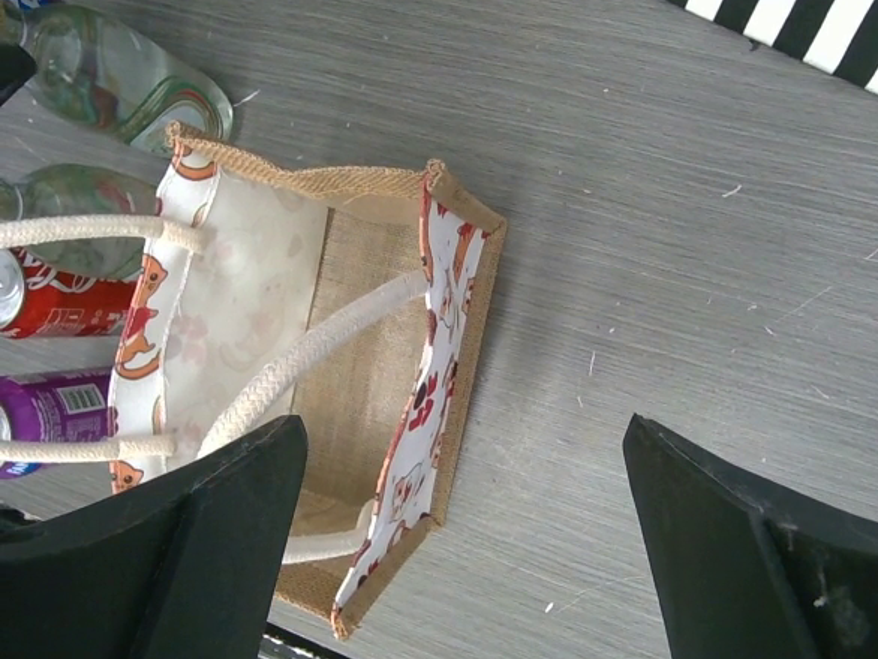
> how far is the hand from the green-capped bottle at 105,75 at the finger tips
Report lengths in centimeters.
It's 31.5 cm.
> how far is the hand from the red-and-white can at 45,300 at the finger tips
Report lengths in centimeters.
It's 32.6 cm.
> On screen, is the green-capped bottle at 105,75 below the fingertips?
No.
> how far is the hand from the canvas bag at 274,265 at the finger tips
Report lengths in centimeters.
It's 26.1 cm.
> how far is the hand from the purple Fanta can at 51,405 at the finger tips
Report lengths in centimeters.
It's 34.4 cm.
